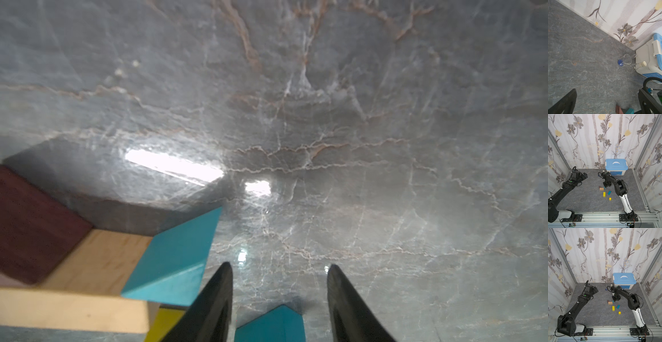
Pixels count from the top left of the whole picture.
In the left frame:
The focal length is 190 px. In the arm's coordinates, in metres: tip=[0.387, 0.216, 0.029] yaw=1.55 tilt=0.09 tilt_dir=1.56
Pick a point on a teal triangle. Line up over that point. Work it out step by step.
Teal triangle: pixel (177, 260)
Going straight down, the gripper lands at: (276, 243)
Offset right in the picture ≈ -0.043 m
Offset up in the picture ≈ 0.018 m (as if seen from straight overhead; perspective puts the point's pixel below the landing spot)
Picture right, in the arm's axes = (cos(yaw), sin(yaw)) = (cos(1.55), sin(1.55)) = (0.021, 1.000)
Picture up, in the arm's axes = (-sin(yaw), cos(yaw)) = (-1.000, 0.021)
Move = offset right × picture right + offset up × picture up = -0.043 × (0.021, 1.000) + 0.018 × (-1.000, 0.021) = (-0.019, -0.043) m
Goal = tip + move = (0.387, 0.216) + (-0.019, -0.043) = (0.368, 0.173) m
Distance to move = √((-0.019)² + (-0.043)²) = 0.047 m
Lined up before moving (within 0.02 m)? 0.047 ≥ 0.02, so no
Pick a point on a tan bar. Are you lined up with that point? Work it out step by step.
Tan bar: pixel (98, 266)
Going straight down, the gripper lands at: (276, 243)
Offset right in the picture ≈ -0.081 m
Offset up in the picture ≈ 0.012 m (as if seen from straight overhead; perspective puts the point's pixel below the landing spot)
Picture right, in the arm's axes = (cos(yaw), sin(yaw)) = (cos(1.55), sin(1.55)) = (0.021, 1.000)
Picture up, in the arm's axes = (-sin(yaw), cos(yaw)) = (-1.000, 0.021)
Move = offset right × picture right + offset up × picture up = -0.081 × (0.021, 1.000) + 0.012 × (-1.000, 0.021) = (-0.014, -0.081) m
Goal = tip + move = (0.387, 0.216) + (-0.014, -0.081) = (0.373, 0.135) m
Distance to move = √((-0.014)² + (-0.081)²) = 0.082 m
Lined up (within 0.02 m)? 0.082 ≥ 0.02, so no
